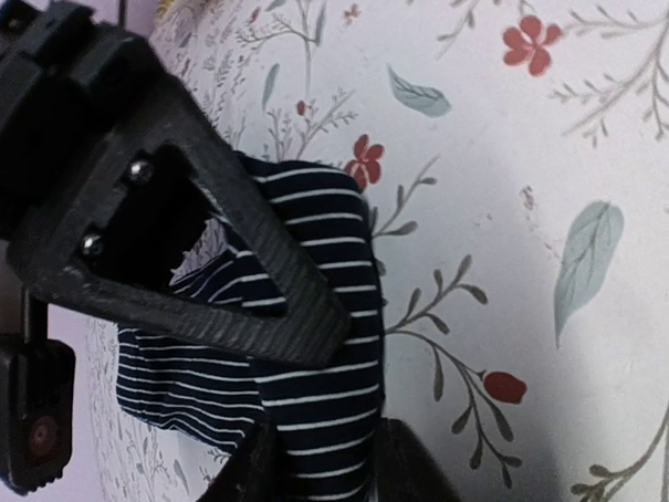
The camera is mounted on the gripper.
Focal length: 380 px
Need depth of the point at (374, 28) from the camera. roughly 0.122m
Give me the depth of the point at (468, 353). roughly 0.085m
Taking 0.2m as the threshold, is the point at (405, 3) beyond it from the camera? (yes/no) no
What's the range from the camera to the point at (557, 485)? roughly 0.063m
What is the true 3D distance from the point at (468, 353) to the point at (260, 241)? roughly 0.057m
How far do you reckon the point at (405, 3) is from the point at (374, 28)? roughly 0.015m
